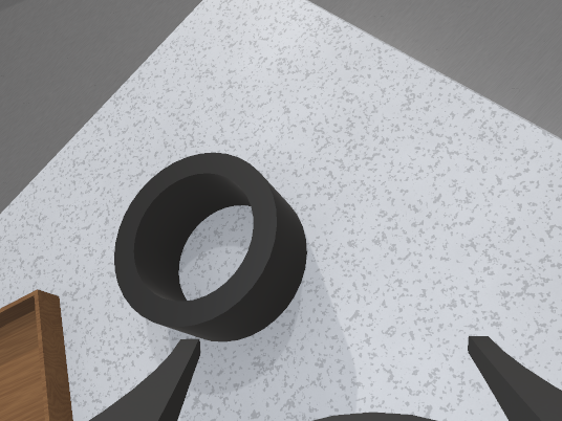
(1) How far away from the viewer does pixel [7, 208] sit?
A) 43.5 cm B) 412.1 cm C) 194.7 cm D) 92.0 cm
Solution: A
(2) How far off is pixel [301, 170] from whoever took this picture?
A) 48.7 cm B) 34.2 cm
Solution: B
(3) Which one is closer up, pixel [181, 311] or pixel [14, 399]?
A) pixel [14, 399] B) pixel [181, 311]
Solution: B
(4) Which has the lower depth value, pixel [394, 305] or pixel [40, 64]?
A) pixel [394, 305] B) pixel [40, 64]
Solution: A
